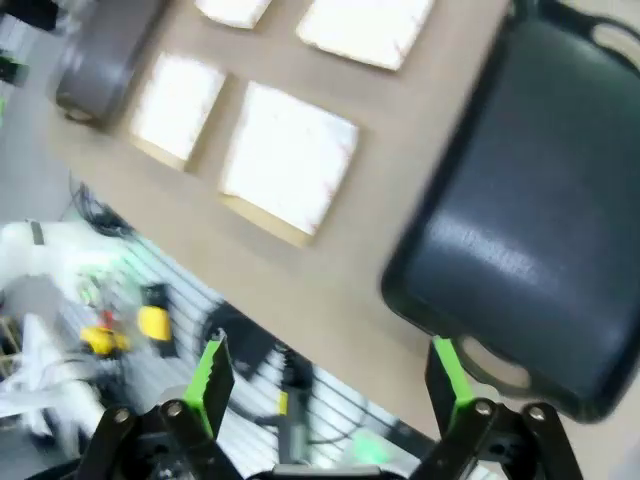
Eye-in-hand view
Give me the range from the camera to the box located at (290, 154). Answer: The box located at (290, 154) is at a depth of 0.408 meters.
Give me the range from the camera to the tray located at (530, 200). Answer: The tray located at (530, 200) is at a depth of 0.313 meters.
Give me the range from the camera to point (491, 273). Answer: Point (491, 273) is at a depth of 0.328 meters.
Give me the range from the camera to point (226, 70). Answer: Point (226, 70) is at a depth of 0.438 meters.
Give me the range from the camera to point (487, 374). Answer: Point (487, 374) is at a depth of 0.314 meters.
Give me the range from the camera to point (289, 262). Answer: Point (289, 262) is at a depth of 0.414 meters.
